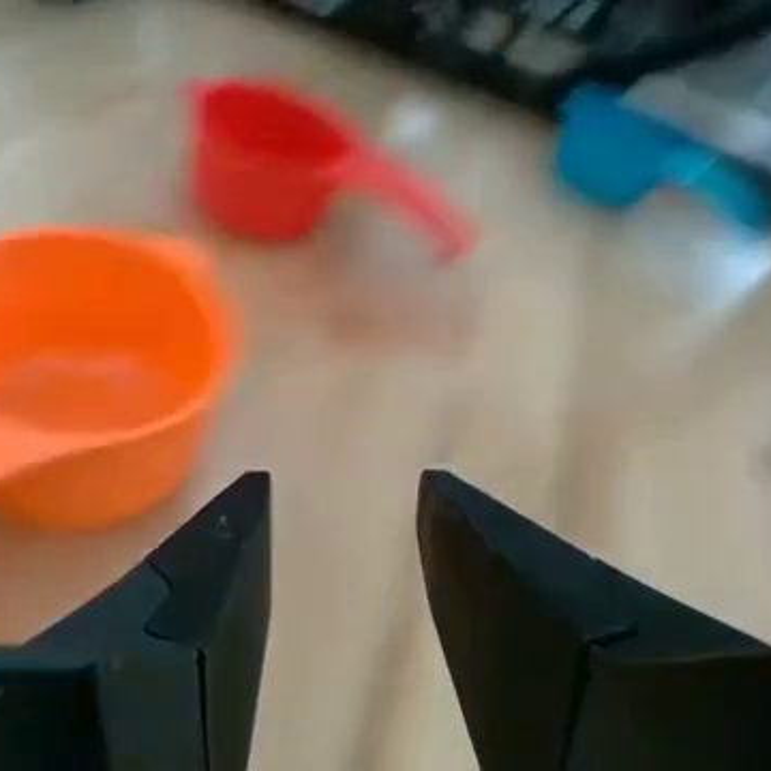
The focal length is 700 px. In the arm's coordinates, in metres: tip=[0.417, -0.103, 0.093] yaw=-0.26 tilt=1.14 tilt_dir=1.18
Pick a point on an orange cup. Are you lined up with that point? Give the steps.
Orange cup: pixel (86, 386)
Where the gripper would land if it went straight down: (220, 728)
Gap right in the picture ≈ -0.054 m
Gap up in the picture ≈ 0.101 m
Picture right, in the arm's axes = (cos(yaw), sin(yaw)) = (cos(-0.26), sin(-0.26)) = (0.966, -0.257)
Picture up, in the arm's axes = (-sin(yaw), cos(yaw)) = (0.257, 0.966)
Move = gap right × picture right + gap up × picture up = -0.054 × (0.966, -0.257) + 0.101 × (0.257, 0.966) = (-0.026, 0.111) m
New position = tip + move = (0.417, -0.103) + (-0.026, 0.111) = (0.391, 0.008) m
Distance to move = √((-0.026)² + 0.111²) = 0.114 m
Lined up (within 0.02 m)? 0.114 ≥ 0.02, so no
